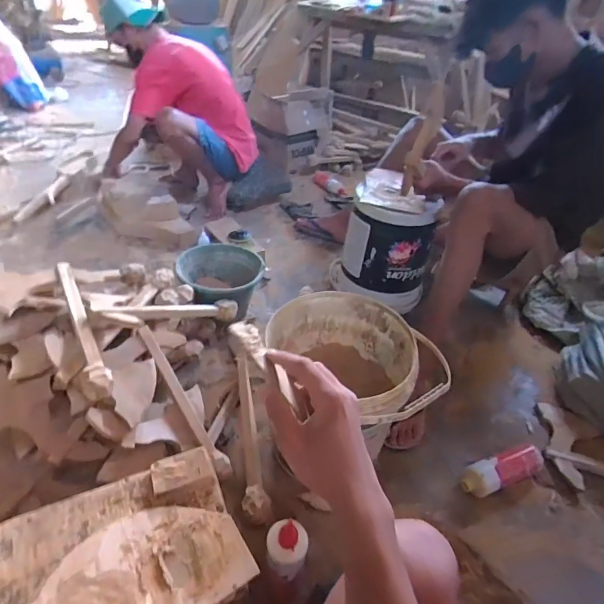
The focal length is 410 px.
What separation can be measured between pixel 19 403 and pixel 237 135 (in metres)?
1.286

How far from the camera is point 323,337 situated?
96.1 cm

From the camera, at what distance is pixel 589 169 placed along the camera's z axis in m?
0.885

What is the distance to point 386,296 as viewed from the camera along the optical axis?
1.310 metres

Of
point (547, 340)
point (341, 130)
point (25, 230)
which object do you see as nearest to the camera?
point (547, 340)

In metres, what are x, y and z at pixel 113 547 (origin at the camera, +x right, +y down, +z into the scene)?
(-0.279, 0.363, 0.601)

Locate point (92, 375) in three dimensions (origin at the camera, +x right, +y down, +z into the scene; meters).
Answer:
(-0.383, 0.135, 0.744)

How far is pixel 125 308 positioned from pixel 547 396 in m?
1.097

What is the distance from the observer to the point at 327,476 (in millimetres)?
348

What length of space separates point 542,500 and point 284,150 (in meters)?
1.816

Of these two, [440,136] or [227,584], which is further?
[440,136]

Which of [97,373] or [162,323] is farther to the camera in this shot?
[162,323]

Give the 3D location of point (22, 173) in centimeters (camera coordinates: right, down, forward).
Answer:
(-140.0, -64.4, 203.3)

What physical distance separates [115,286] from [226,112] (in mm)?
907

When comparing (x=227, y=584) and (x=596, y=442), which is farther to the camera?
(x=596, y=442)

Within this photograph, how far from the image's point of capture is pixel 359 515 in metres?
0.334

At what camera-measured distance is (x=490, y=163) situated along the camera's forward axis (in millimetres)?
1214

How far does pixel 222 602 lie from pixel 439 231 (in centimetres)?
103.2

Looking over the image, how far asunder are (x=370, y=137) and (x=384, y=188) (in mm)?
1207

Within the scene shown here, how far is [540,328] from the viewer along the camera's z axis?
128.2 cm

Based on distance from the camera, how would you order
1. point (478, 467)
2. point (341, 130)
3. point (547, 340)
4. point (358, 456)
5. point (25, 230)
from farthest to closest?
point (341, 130) > point (25, 230) > point (547, 340) > point (478, 467) > point (358, 456)

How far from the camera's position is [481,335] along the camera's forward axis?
4.287ft

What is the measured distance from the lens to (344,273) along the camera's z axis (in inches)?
54.57
